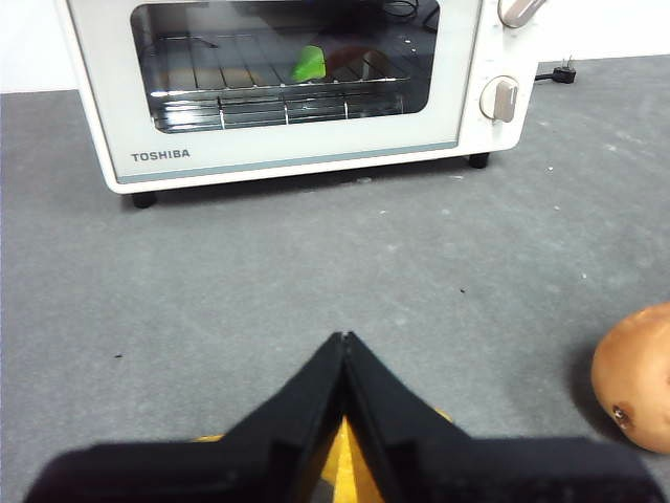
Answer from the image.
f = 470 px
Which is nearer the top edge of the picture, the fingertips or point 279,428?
The fingertips are closer to the top edge than point 279,428.

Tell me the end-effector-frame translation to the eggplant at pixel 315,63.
Approximately 2.2 centimeters left, 7.9 centimeters up and 28.9 centimeters forward.

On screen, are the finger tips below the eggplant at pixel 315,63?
Yes.

